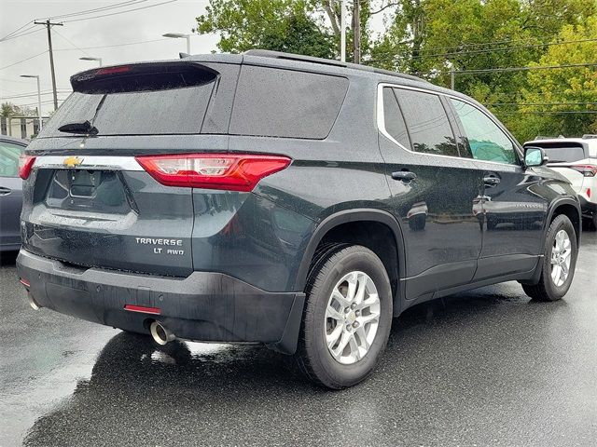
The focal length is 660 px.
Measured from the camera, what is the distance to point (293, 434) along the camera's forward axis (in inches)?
125

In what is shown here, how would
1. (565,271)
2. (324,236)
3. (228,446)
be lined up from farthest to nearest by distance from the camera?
1. (565,271)
2. (324,236)
3. (228,446)

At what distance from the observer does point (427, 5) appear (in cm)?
4741

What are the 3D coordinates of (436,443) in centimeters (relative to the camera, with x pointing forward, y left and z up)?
(310, -64, -103)

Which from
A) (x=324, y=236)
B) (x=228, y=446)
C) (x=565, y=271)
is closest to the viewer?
(x=228, y=446)

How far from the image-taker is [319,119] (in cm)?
365

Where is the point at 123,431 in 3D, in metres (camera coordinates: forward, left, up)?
(3.17, 0.84, -1.00)

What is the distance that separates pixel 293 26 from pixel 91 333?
41.9 meters

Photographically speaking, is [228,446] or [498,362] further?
[498,362]

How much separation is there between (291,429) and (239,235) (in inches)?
38.8

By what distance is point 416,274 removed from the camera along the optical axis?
4184mm

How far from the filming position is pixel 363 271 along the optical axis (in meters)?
3.80

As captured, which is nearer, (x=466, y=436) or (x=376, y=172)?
(x=466, y=436)

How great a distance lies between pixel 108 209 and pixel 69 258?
0.39m

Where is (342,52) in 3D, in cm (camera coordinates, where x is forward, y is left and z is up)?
(2286, -153, 591)

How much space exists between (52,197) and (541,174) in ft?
13.1

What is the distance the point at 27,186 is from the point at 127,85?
37.3 inches

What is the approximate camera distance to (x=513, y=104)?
153 ft

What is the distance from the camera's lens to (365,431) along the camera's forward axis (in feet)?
10.6

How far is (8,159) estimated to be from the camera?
7496 mm

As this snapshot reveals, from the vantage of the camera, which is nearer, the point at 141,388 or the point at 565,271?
the point at 141,388

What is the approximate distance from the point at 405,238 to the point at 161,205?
157 centimetres

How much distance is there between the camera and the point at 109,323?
3.41m
